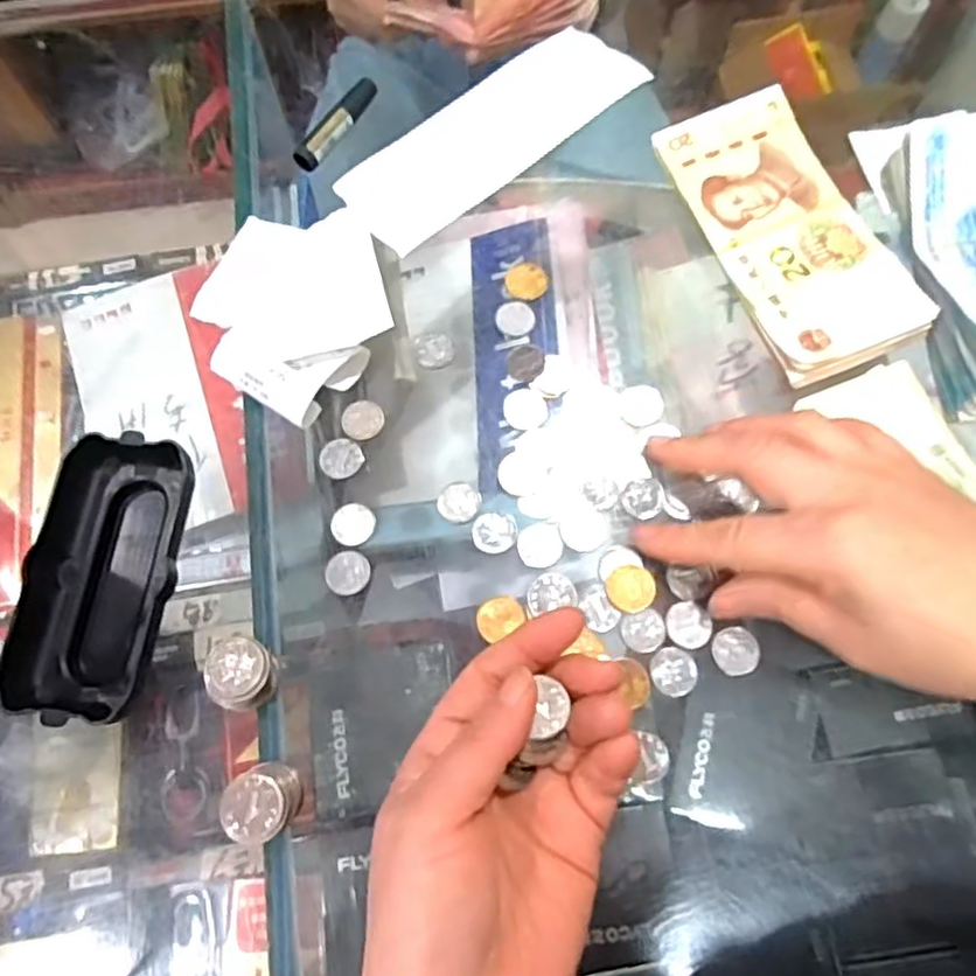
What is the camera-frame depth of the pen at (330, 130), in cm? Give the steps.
Edge pixels: (373, 81), (298, 166)
True span parallel to the image plane ≈ 5.7 cm
Span in pixels = sqrt((373 - 298)^2 + (166 - 81)^2) = 113 px
Focal length ≈ 740 px
Depth = focal length * true span / span in pixels = 740 * 5.7 / 113 = 37.3 cm
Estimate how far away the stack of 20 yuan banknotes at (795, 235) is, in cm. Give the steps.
Edge pixels: (723, 104), (871, 360)
True span parallel to the image plane ≈ 14.1 cm
Span in pixels = sqrt((871 - 723)^2 + (360 - 104)^2) = 296 px
Depth = focal length * true span / span in pixels = 740 * 14.1 / 296 = 35.2 cm
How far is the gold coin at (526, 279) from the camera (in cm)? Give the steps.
Edge pixels: (503, 282), (549, 282)
True span parallel to the image plane ≈ 2.2 cm
Span in pixels = 549 - 503 = 46 px
Depth = focal length * true span / span in pixels = 740 * 2.2 / 46 = 35.4 cm
